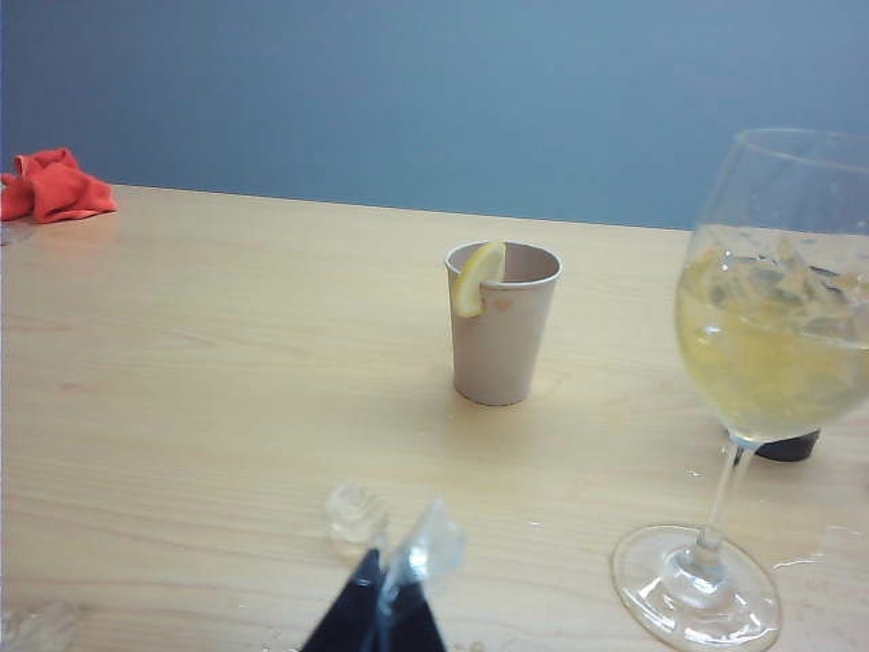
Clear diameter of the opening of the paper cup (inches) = 3
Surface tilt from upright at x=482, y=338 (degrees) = 9
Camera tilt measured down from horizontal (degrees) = 28
